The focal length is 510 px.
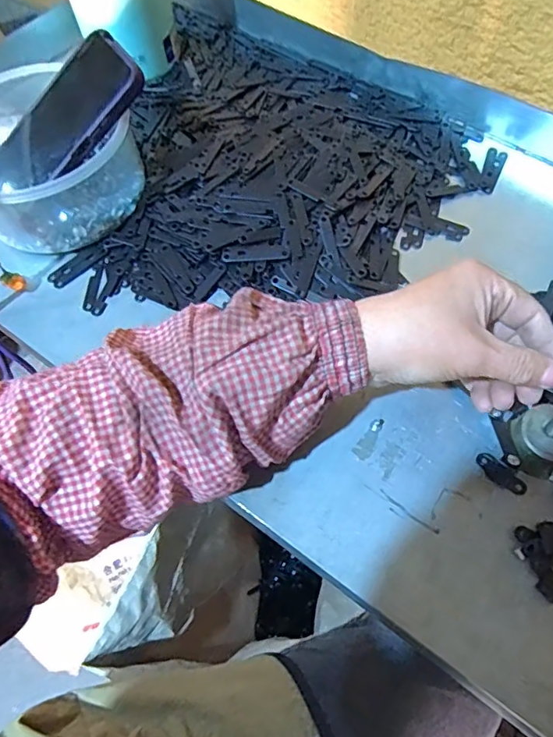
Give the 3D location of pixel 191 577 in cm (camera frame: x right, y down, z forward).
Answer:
(-11.8, 29.1, 70.4)

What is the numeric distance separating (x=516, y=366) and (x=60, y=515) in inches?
10.20

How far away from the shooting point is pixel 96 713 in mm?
461

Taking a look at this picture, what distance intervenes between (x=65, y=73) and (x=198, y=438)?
0.35 metres

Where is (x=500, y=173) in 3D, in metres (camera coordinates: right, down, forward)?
(0.197, -0.170, 0.453)

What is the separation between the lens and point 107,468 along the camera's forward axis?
0.27 metres

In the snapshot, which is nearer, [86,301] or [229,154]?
[86,301]

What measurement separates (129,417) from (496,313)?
21.1 cm

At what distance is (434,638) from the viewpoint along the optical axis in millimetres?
277

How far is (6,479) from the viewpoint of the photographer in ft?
0.89

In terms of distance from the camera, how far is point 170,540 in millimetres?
635

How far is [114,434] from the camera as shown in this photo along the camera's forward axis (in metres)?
0.27

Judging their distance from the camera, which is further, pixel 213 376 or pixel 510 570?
pixel 510 570

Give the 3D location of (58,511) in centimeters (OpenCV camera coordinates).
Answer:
(-11.6, 7.7, 27.6)

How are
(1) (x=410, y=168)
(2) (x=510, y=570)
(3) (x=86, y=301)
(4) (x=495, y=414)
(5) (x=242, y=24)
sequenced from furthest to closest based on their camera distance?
(5) (x=242, y=24) > (1) (x=410, y=168) > (3) (x=86, y=301) > (4) (x=495, y=414) > (2) (x=510, y=570)

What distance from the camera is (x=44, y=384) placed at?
28.1 centimetres

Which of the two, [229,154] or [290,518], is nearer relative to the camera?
[290,518]

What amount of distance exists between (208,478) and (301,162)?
28.5cm

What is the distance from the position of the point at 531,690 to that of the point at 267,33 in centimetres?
61.0

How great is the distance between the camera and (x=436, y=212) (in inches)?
17.06

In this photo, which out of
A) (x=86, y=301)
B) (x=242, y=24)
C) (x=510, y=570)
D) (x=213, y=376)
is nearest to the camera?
(x=213, y=376)

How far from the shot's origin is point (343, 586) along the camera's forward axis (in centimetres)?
29.6

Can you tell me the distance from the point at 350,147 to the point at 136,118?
20.5 cm
